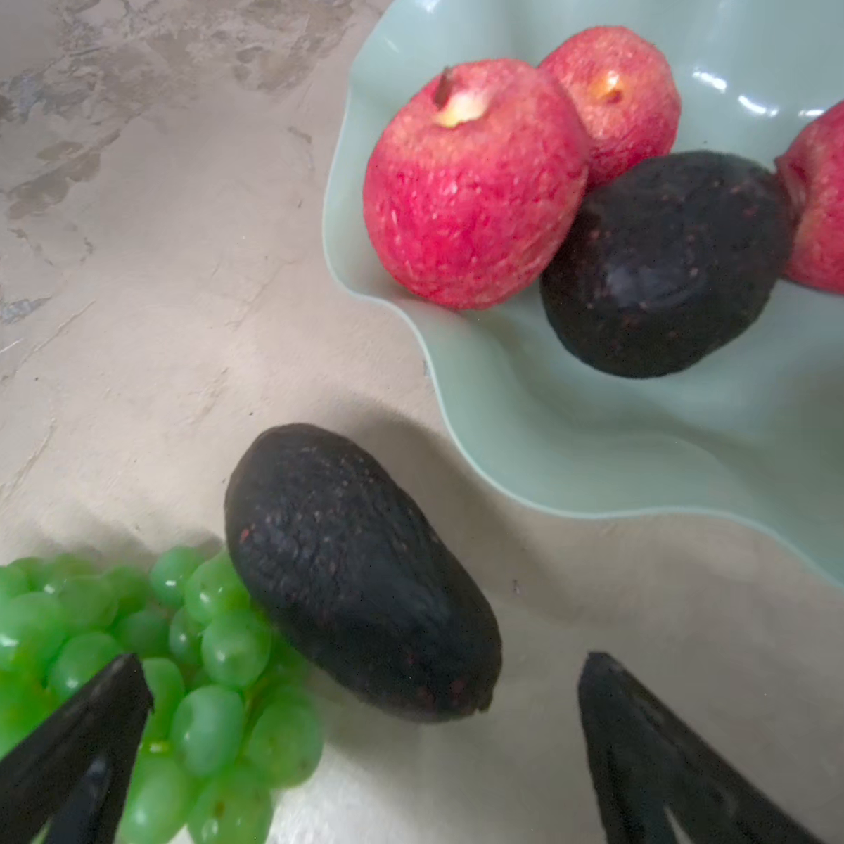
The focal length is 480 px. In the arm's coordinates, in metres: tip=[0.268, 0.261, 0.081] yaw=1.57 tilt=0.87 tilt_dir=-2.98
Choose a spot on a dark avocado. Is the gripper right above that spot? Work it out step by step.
Dark avocado: at (349, 570)
Spot straight below the gripper: (376, 676)
Offset right in the picture ≈ -0.005 m
Offset up in the picture ≈ 0.023 m
Picture right, in the arm's axes = (cos(yaw), sin(yaw)) = (cos(1.57), sin(1.57)) = (0.001, 1.000)
Picture up, in the arm's axes = (-sin(yaw), cos(yaw)) = (-1.000, 0.001)
Move = offset right · picture right + offset up · picture up = -0.005 · (0.001, 1.000) + 0.023 · (-1.000, 0.001) = (-0.023, -0.005) m
Goal = tip + move = (0.268, 0.261) + (-0.023, -0.005) = (0.245, 0.256) m
Length of the move = √((-0.023)² + (-0.005)²) = 0.024 m
Lined up (within 0.02 m)? 0.024 ≥ 0.02, so no
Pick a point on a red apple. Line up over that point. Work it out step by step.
Red apple: at (475, 171)
Spot straight below the gripper: (376, 676)
Offset right in the picture ≈ 0.032 m
Offset up in the picture ≈ 0.098 m
Picture right, in the arm's axes = (cos(yaw), sin(yaw)) = (cos(1.57), sin(1.57)) = (0.001, 1.000)
Picture up, in the arm's axes = (-sin(yaw), cos(yaw)) = (-1.000, 0.001)
Move = offset right · picture right + offset up · picture up = 0.032 · (0.001, 1.000) + 0.098 · (-1.000, 0.001) = (-0.098, 0.032) m
Goal = tip + move = (0.268, 0.261) + (-0.098, 0.032) = (0.170, 0.293) m
Length of the move = √((-0.098)² + 0.032²) = 0.103 m
Already lined up (within 0.02 m)? 0.103 ≥ 0.02, so no
